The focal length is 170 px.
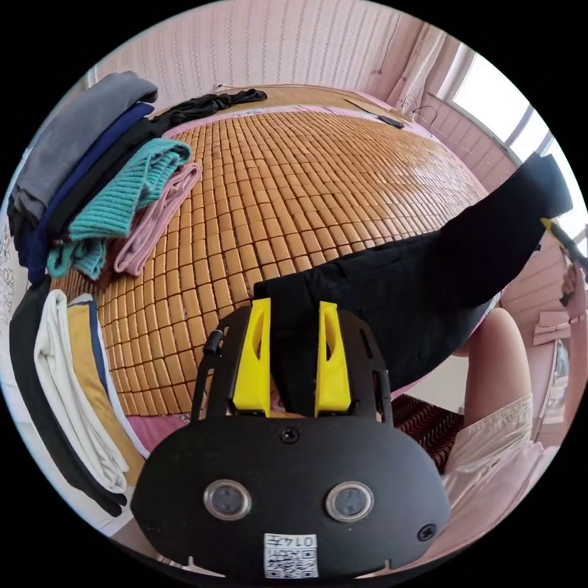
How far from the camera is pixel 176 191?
25.4 centimetres

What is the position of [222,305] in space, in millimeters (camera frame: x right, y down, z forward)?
(-104, 8, 231)

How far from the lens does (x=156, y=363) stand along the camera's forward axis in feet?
0.649

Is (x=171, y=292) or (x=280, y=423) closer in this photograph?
(x=280, y=423)

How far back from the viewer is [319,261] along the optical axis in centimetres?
26.1

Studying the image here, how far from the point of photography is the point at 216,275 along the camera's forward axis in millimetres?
240

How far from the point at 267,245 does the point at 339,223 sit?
0.138 metres

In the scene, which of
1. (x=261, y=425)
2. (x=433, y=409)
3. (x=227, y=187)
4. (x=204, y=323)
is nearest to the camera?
(x=261, y=425)

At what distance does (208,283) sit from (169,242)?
0.405 ft

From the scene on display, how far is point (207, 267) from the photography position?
24.2 cm

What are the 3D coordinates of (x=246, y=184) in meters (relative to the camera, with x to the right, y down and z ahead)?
(-0.101, -0.234, 0.295)

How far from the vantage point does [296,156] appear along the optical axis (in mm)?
342

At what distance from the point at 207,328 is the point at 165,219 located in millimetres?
232

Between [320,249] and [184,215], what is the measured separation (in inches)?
10.61

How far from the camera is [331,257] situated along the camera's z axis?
265mm

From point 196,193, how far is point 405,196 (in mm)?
496

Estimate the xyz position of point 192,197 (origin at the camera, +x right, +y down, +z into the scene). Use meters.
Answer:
(-0.214, -0.212, 0.281)

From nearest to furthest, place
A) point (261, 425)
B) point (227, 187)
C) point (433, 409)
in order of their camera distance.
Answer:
point (261, 425) → point (227, 187) → point (433, 409)

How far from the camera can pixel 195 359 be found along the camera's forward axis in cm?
20.9

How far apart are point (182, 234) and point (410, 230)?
0.453 meters

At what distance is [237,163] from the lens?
31.5 centimetres

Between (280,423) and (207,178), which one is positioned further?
(207,178)

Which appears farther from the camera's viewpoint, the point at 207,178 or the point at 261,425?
the point at 207,178
